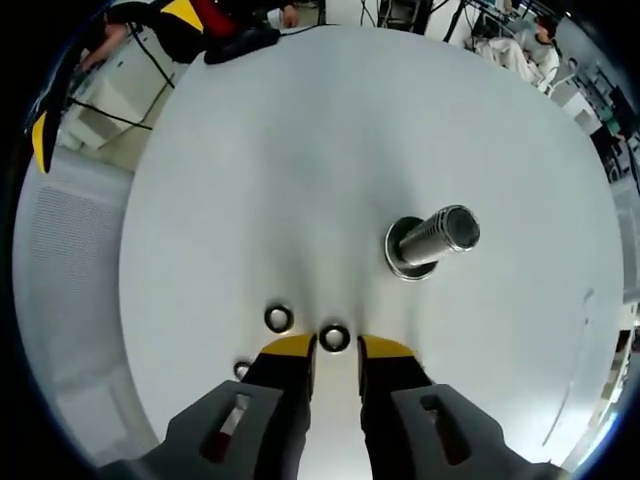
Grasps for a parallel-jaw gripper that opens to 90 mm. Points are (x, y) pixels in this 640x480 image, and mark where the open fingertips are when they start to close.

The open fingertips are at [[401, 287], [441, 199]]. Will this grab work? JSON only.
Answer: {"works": true}

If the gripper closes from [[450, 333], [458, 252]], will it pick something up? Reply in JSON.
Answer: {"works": false, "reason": "finger_hits_object"}

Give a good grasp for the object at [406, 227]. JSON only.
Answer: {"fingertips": [[410, 188], [442, 300]]}

